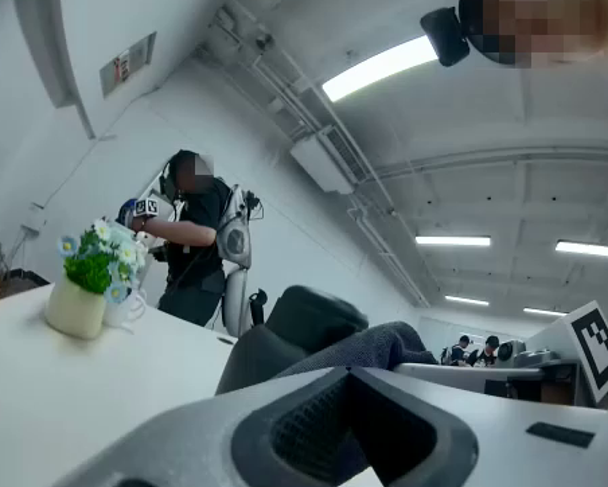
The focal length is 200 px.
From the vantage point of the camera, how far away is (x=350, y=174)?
288.2 cm

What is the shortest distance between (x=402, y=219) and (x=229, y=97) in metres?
3.19

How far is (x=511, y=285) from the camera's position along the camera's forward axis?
3609 mm

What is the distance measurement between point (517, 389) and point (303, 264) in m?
3.15

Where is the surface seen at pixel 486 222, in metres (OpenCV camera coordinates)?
(3.315, -0.496, 2.848)

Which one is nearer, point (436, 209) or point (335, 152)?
point (335, 152)

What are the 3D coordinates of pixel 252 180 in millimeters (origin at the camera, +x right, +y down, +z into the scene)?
(-702, -838, 2746)

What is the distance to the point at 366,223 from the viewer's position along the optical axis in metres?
3.51

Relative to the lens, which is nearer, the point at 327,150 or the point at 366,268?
the point at 327,150

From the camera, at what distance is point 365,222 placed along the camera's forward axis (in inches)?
137.49

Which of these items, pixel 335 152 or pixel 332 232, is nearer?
pixel 335 152

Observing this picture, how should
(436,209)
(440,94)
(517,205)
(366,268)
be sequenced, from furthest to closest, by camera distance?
(366,268), (436,209), (517,205), (440,94)

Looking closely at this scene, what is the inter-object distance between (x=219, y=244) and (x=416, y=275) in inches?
209.83

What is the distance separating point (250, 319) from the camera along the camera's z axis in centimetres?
258.8

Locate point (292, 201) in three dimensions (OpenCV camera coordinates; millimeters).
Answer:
(-179, -641, 3116)

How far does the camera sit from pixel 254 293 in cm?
257.6

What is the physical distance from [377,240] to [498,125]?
2.78 meters

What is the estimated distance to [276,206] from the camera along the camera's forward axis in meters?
2.95

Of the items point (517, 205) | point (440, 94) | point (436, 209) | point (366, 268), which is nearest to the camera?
point (440, 94)

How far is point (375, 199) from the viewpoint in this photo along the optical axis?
3646mm

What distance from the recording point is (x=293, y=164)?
3.15m

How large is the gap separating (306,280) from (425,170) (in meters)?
2.52

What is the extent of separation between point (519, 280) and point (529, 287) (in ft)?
1.61
